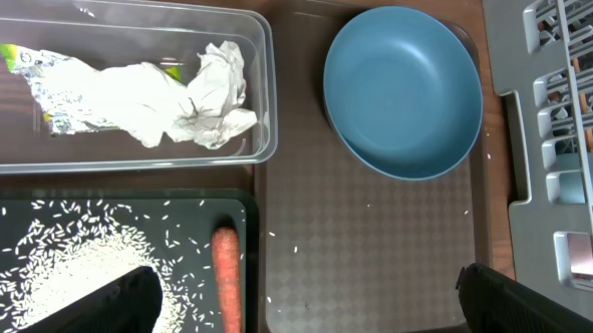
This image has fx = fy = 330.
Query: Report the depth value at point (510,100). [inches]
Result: 17.4 in
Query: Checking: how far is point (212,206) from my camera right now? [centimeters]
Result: 34.8 cm
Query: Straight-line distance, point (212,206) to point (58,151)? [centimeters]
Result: 15.6 cm
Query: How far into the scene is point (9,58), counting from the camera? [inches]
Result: 10.7 in
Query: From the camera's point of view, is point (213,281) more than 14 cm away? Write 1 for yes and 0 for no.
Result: 1
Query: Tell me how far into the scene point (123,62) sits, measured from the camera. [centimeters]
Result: 33.6 cm
